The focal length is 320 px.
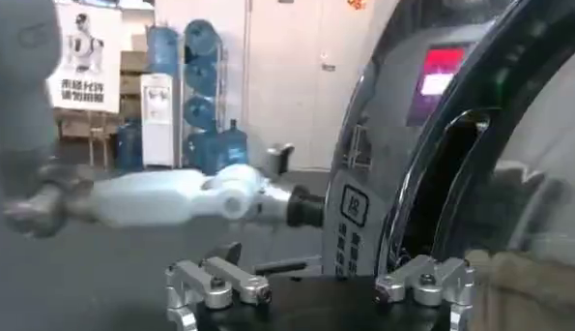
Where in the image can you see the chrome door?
[469, 133]

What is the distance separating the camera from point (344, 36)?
133.85 inches

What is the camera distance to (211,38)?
11.159 feet

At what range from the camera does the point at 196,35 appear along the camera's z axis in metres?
3.398

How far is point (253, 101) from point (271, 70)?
14.81 inches

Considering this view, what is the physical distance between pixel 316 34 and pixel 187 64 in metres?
1.401

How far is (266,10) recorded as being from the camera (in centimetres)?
338.2

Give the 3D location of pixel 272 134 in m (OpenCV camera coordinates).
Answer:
(-0.166, -0.341, 3.525)

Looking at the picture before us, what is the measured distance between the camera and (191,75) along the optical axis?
11.321 ft

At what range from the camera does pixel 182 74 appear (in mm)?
3460

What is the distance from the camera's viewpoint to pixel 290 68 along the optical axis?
3.436 meters

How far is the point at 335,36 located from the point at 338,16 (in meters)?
0.200

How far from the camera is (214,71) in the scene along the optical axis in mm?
3446

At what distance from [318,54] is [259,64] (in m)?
0.637

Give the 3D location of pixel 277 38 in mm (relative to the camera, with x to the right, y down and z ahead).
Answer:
(-99, -1340, 3407)
